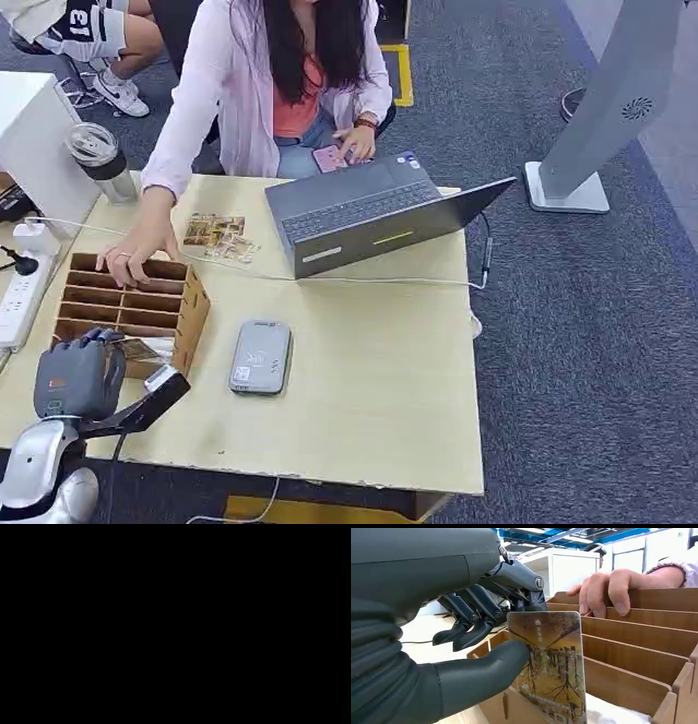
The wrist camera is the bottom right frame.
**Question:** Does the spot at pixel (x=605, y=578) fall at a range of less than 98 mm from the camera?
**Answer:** No

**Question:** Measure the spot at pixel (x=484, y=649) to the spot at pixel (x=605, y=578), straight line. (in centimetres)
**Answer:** Roughly 18.2 cm.

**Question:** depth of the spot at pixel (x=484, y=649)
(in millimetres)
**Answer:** Maybe 260 mm.

